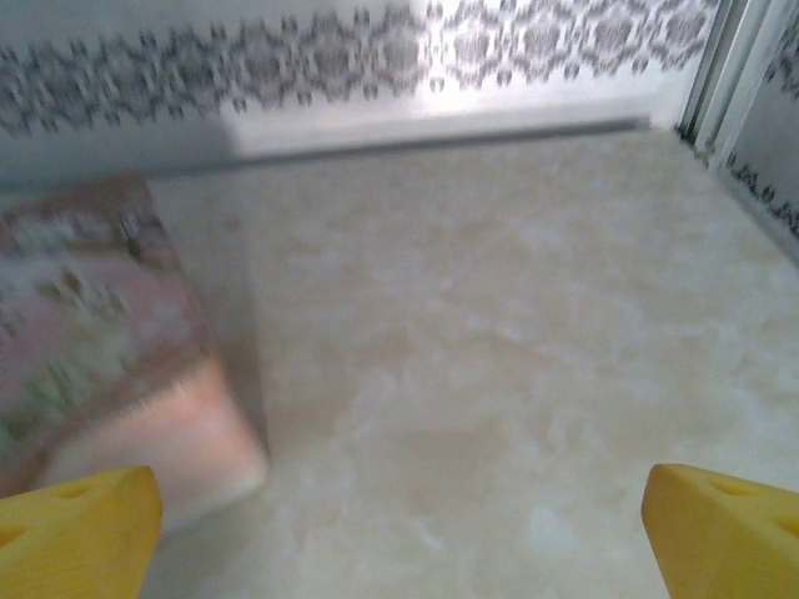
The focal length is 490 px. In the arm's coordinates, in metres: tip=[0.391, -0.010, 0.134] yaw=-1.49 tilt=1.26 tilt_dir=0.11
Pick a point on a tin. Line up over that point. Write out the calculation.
Tin: pixel (94, 337)
Where the gripper would land: below the picture
Gap right in the picture ≈ -0.120 m
Gap up in the picture ≈ 0.084 m
Picture right, in the arm's axes = (cos(yaw), sin(yaw)) = (cos(-1.49), sin(-1.49)) = (0.081, -0.997)
Picture up, in the arm's axes = (-sin(yaw), cos(yaw)) = (0.997, 0.081)
Move = gap right × picture right + gap up × picture up = -0.120 × (0.081, -0.997) + 0.084 × (0.997, 0.081) = (0.074, 0.126) m
Target = tip + move = (0.391, -0.010) + (0.074, 0.126) = (0.465, 0.116) m
Length of the move = √(0.074² + 0.126²) = 0.146 m
Lined up to begin with (within 0.02 m)? 0.146 ≥ 0.02, so no
